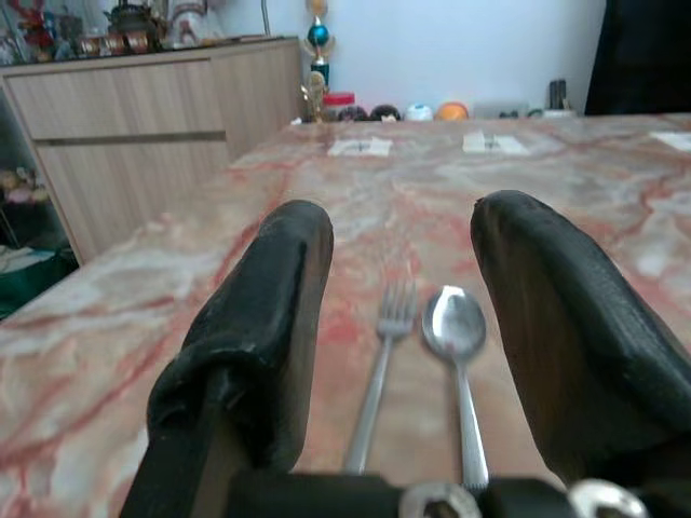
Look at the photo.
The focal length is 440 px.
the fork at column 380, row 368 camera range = 10 inches
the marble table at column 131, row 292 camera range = 14 inches
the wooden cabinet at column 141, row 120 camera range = 37 inches
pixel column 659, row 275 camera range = 12 inches
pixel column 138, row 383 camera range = 10 inches
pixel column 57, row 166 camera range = 42 inches
